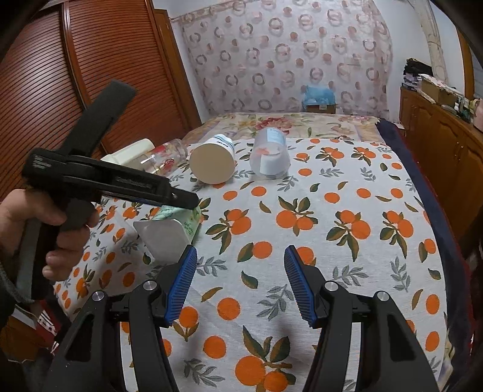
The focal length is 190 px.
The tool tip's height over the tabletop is five centimetres.
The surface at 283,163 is two centimetres above the tabletop.
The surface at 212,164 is three centimetres above the tabletop.
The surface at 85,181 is fourteen centimetres above the tabletop.
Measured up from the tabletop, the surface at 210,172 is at two centimetres.
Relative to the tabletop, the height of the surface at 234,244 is zero centimetres.
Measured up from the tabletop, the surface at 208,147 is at six centimetres.
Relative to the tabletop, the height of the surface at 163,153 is five centimetres.
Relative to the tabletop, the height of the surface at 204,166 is three centimetres.
